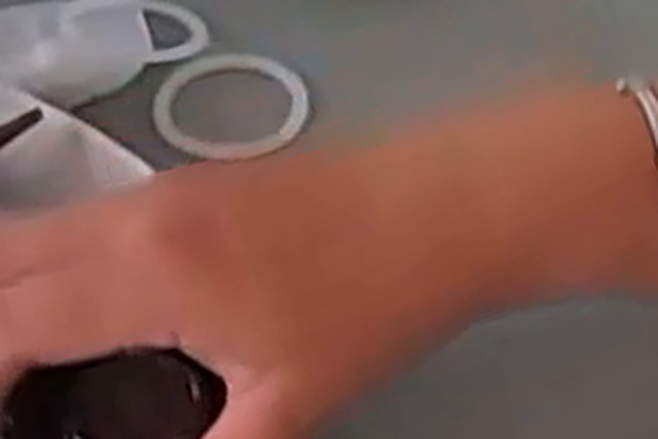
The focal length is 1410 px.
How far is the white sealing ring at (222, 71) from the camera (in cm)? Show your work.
Endpoints: (151, 112), (312, 105)
True size ≈ 6.3 cm
Apparent size = √((312 - 151)² + (112 - 105)²) = 161 px
Depth = focal length × true size / apparent size = 1410 × 6.3 / 161 = 55.2 cm
